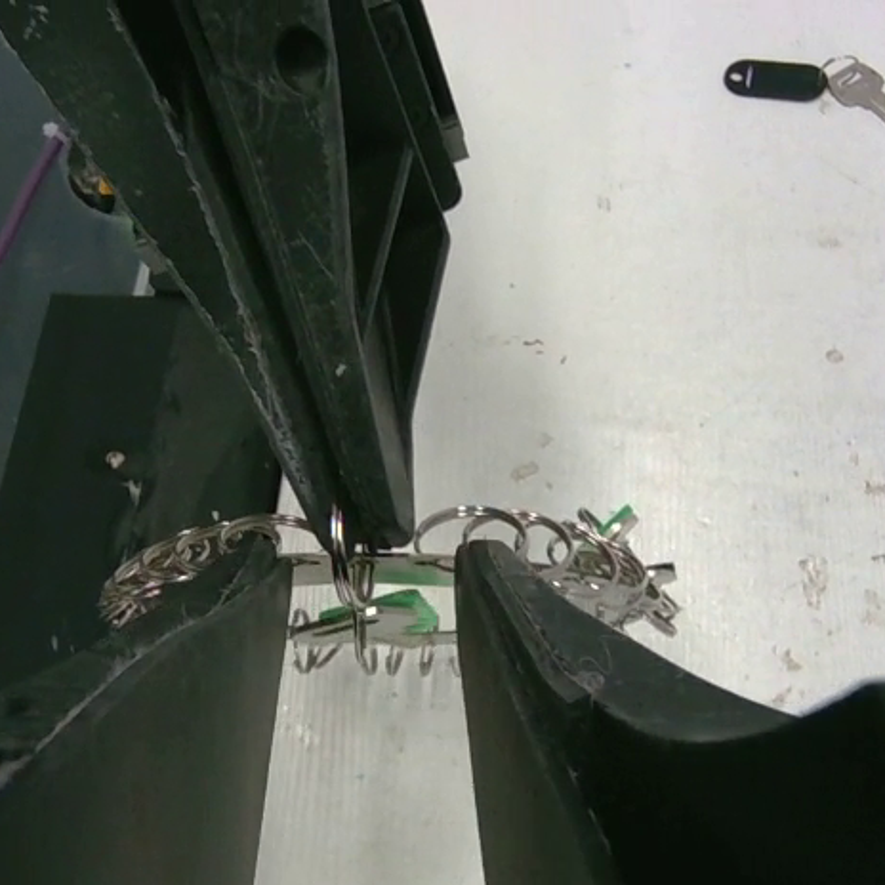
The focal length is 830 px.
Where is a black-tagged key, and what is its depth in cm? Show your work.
Location: (758, 77)
Edges: (723, 76), (826, 84)
Size in pixels = sqrt((826 - 723)^2 + (84 - 76)^2) = 103 px
Physical size: about 4.9 cm
Depth = focal length * physical size / size in pixels = 830 * 4.9 / 103 = 39.5 cm
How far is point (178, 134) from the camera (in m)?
0.131
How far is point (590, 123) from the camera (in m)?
0.419
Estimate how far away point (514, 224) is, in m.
0.406
